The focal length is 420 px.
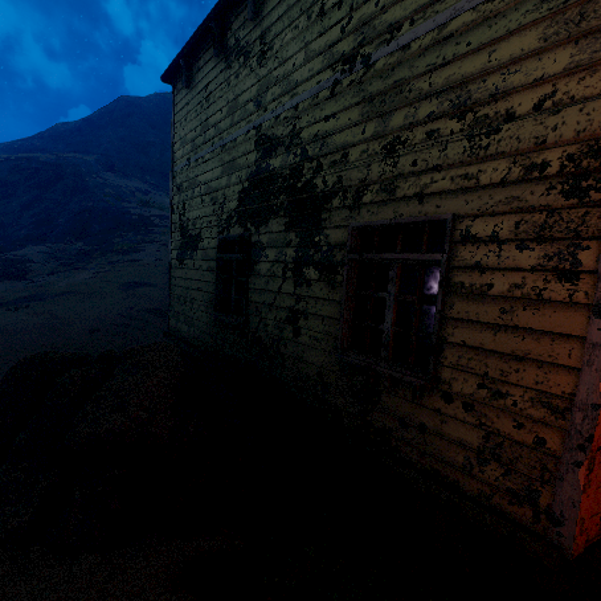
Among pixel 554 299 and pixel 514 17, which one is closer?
pixel 554 299

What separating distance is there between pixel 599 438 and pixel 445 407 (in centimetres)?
120

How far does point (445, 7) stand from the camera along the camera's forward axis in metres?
3.89

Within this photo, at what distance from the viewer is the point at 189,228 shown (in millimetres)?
9689

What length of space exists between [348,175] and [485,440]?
3151 millimetres

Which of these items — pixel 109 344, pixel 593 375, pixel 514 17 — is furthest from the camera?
pixel 109 344

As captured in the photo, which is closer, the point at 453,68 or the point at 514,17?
the point at 514,17

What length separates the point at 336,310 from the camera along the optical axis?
16.5 feet

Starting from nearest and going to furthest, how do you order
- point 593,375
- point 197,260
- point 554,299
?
point 593,375 < point 554,299 < point 197,260

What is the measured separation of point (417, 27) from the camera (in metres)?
4.15

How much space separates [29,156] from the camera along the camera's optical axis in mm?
35478

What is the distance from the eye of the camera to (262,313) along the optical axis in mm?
6632

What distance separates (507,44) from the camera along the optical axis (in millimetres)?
3371

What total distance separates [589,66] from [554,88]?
0.75 ft

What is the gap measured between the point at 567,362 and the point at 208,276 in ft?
23.0

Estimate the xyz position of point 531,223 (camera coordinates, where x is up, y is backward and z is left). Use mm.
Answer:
(546, -3094, -1680)

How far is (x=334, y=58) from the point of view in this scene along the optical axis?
17.3 ft

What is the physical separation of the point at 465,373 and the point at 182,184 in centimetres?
857

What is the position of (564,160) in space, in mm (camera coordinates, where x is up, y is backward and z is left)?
(929, -2929, -1794)

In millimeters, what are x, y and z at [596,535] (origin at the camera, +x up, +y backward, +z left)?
(-1731, -2867, -2181)

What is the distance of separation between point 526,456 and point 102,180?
3757 cm

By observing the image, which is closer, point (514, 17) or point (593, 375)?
point (593, 375)

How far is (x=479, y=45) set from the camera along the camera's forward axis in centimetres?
356
